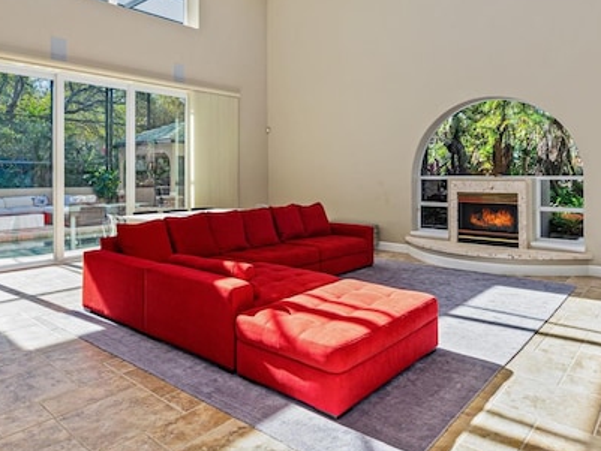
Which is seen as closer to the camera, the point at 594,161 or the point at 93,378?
the point at 93,378

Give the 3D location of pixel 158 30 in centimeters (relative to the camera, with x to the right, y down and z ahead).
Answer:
(-218, -298, 668)

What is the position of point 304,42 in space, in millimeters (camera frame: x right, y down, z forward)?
(73, -3280, 7901)

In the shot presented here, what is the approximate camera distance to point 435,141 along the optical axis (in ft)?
22.7

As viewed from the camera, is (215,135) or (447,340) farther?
(215,135)

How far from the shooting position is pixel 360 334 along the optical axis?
96.7 inches

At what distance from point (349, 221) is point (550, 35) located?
385cm

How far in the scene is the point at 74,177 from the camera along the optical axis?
6090 millimetres

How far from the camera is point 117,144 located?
651 centimetres

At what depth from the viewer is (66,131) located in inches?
236

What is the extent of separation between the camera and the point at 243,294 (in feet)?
9.39

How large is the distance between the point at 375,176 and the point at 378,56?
6.19 feet

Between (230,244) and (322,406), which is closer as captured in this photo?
(322,406)

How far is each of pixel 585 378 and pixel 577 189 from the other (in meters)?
3.82

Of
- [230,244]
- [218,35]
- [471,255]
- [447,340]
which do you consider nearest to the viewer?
[447,340]

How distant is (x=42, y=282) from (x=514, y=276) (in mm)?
5391

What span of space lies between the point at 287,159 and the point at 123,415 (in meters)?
6.46

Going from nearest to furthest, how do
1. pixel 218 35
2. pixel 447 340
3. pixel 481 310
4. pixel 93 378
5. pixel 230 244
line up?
1. pixel 93 378
2. pixel 447 340
3. pixel 481 310
4. pixel 230 244
5. pixel 218 35

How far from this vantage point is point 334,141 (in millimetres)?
7665

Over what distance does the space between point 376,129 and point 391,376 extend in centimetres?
504

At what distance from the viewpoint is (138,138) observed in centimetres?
673

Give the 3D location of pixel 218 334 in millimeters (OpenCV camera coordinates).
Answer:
(-516, 671, 2875)

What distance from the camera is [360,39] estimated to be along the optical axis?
7.18 meters
